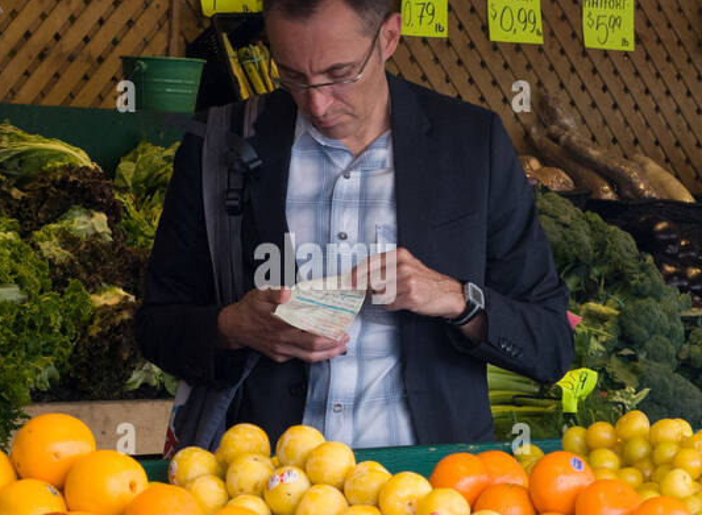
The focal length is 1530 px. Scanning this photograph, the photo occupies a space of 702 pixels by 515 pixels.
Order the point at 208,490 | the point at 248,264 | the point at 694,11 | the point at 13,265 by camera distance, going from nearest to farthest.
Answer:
the point at 208,490, the point at 248,264, the point at 13,265, the point at 694,11

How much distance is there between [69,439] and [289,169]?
2.90 ft

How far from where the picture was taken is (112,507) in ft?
7.27

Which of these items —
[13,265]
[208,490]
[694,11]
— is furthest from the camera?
[694,11]

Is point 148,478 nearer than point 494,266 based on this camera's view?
Yes

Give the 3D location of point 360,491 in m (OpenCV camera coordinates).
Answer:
(0.01, 0.36, 2.31)

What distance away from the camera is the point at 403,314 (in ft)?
9.64

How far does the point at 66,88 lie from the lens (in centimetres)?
529

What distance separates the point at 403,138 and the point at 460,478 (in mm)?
809

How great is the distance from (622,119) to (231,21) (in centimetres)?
198

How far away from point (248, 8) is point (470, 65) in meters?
1.00

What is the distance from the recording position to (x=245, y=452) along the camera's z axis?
2.44 m

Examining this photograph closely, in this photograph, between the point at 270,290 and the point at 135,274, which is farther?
the point at 135,274

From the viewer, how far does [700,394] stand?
4.80 meters

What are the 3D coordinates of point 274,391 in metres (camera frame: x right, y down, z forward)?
(-0.15, 0.26, 2.95)

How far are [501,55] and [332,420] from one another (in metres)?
3.44

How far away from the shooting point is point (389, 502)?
7.39 ft

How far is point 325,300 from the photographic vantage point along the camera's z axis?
2.63 meters

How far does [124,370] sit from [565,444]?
169 cm

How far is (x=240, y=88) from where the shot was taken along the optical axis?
5.07m

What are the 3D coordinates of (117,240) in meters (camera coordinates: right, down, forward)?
(-0.70, -0.05, 4.57)

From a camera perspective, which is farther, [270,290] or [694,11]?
[694,11]

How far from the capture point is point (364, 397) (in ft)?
9.74
